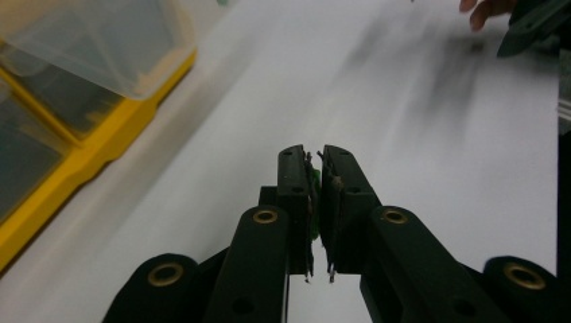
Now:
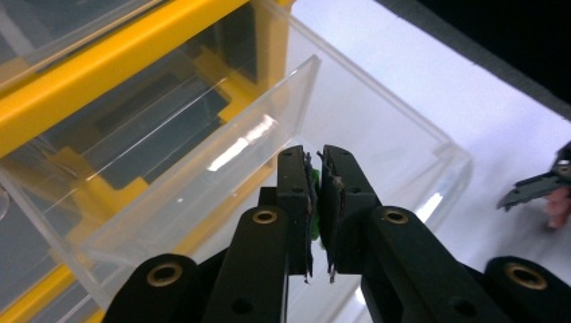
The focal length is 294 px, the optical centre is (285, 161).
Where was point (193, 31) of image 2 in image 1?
out of view
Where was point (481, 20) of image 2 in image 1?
out of view
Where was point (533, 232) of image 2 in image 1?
[463, 55]
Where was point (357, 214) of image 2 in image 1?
on the gripper
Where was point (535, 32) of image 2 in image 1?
out of view
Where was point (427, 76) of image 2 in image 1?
out of view
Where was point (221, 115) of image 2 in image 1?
out of view
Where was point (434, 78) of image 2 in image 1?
out of view
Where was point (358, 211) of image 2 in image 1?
on the gripper
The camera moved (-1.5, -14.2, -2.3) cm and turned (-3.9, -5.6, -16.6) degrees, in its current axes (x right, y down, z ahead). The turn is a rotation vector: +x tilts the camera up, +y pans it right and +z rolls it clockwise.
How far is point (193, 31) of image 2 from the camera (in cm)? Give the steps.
Same point in image 1: out of view, so can't triangulate
Depth ~ 11.1 cm
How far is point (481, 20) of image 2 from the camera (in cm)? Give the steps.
Same point in image 1: out of view, so can't triangulate
Depth ~ 114.9 cm
